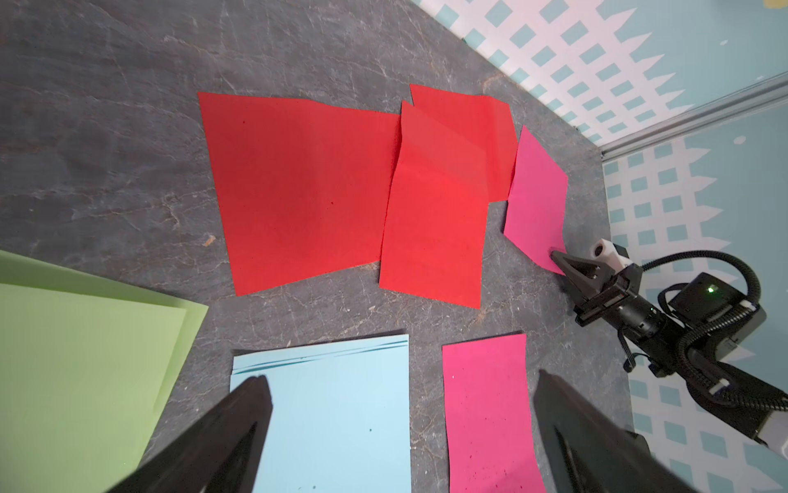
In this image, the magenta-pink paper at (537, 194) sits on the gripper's right.
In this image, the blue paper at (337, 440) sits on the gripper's left.
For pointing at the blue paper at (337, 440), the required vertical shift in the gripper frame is down.
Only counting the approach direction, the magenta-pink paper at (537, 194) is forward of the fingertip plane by 14.8 in.
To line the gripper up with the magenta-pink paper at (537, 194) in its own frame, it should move 9.1 in to the right and 2.2 in down.
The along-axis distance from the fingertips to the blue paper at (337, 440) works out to 2.7 in.
